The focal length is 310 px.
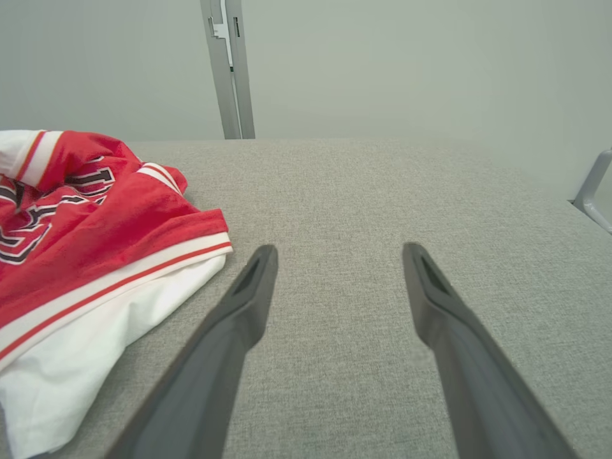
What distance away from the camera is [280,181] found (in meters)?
0.343

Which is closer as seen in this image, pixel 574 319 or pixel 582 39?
pixel 574 319

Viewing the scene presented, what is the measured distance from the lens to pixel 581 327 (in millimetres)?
207

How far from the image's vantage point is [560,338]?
7.92 inches

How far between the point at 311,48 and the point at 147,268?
1.937ft

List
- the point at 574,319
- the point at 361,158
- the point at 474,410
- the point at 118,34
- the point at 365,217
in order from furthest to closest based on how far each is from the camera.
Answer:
the point at 118,34
the point at 361,158
the point at 365,217
the point at 574,319
the point at 474,410

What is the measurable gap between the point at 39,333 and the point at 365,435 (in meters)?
0.185

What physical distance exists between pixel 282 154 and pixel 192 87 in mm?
397

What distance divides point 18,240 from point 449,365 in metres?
0.289

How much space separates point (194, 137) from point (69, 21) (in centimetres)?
29.7

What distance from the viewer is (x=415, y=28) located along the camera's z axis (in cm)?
62.0

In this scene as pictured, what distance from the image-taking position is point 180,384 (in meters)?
0.064

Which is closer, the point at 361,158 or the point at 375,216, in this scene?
the point at 375,216

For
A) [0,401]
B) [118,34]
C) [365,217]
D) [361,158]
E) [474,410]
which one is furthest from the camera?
[118,34]

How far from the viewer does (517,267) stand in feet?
0.816

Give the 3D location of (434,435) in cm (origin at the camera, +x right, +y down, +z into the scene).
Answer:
(6.8, 11.0, 16.1)

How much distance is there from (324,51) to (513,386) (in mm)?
706

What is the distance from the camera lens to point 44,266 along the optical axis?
184 mm

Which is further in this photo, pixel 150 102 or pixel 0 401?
pixel 150 102

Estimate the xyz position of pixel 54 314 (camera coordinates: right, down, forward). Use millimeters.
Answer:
(-143, 48, 183)

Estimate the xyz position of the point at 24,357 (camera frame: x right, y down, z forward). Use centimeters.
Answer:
(-15.0, 6.8, 17.0)

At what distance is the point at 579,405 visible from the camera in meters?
0.169

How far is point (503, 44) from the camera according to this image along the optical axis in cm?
64.2
